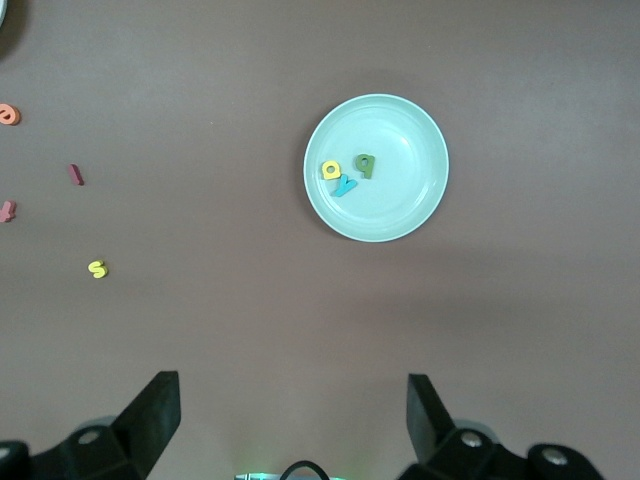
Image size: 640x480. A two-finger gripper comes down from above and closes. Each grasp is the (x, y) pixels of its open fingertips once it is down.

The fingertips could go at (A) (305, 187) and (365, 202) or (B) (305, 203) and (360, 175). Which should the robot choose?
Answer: B

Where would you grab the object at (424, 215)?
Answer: [[299, 172], [361, 182]]

